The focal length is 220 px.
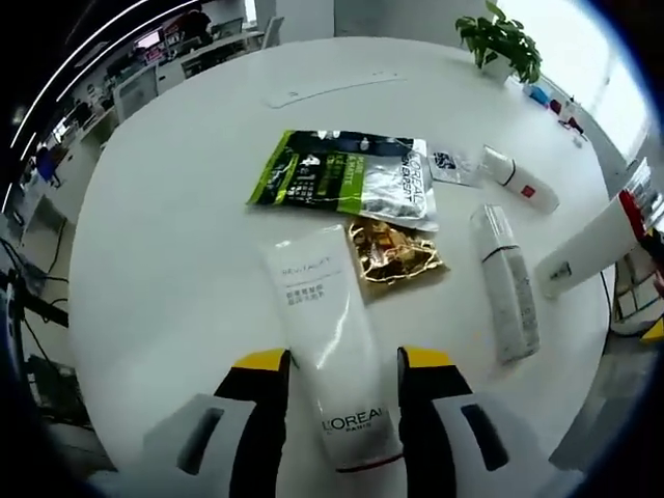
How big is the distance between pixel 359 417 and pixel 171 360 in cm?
14.5

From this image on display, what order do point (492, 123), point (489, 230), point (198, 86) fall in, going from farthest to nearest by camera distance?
point (198, 86) > point (492, 123) > point (489, 230)

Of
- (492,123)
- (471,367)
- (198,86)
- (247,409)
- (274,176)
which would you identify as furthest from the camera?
(198,86)

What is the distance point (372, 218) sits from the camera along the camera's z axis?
167 millimetres

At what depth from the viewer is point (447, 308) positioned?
13.9 centimetres

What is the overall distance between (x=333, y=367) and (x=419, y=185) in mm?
162

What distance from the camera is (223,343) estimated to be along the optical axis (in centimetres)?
12.9

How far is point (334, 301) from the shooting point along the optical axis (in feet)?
0.47

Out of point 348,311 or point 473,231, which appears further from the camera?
point 473,231

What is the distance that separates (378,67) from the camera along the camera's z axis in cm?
35.9

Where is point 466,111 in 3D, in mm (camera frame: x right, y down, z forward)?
(227, -239, 277)

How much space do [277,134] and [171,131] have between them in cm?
23.9

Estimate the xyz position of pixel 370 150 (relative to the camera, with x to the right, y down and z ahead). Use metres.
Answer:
(0.034, -0.097, 0.201)

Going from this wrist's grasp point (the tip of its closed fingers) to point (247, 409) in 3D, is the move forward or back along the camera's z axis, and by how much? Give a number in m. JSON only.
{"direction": "back", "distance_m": 0.070}

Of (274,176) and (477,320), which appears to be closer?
(477,320)

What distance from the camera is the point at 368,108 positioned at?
0.26 m

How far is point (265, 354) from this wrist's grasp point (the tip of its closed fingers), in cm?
4.4

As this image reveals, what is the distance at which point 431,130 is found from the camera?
0.770 ft

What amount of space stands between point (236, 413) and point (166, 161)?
32.5cm

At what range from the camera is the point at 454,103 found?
0.948ft

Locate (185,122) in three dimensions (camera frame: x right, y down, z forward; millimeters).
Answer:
(-269, -224, 273)

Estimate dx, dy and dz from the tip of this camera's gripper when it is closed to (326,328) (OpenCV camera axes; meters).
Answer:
(-0.004, -0.001, 0.006)

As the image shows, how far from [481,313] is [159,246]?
29.1 centimetres

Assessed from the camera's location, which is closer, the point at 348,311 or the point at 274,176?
the point at 348,311

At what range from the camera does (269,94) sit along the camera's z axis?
0.29 metres

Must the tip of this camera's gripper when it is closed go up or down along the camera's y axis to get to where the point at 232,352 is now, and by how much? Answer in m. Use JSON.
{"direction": "down", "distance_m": 0.021}

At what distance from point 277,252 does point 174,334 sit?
0.363 feet
